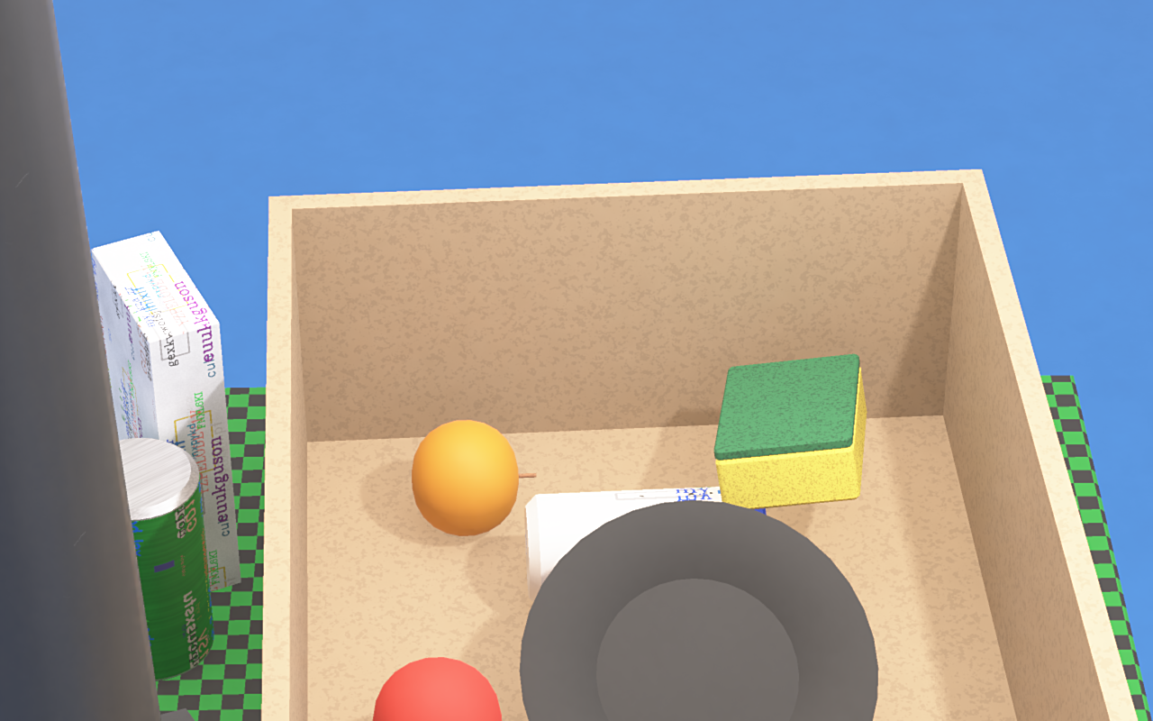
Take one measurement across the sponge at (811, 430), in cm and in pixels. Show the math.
Actual size ≈ 8.6 cm
Edge pixels: (715, 440), (865, 425)
Size in the image = √((865 − 715)² + (440 − 425)²) = 151 px
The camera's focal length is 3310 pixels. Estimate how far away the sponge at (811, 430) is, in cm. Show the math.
Depth = focal length × actual size / size in the image = 3310 × 8.6 / 151 = 188.5 cm
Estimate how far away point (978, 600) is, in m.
1.829
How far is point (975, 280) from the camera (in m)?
1.825
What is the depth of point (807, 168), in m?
3.255
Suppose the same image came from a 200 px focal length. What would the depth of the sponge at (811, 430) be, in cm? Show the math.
Depth = focal length × actual size / size in the image = 200 × 8.6 / 151 = 11.4 cm
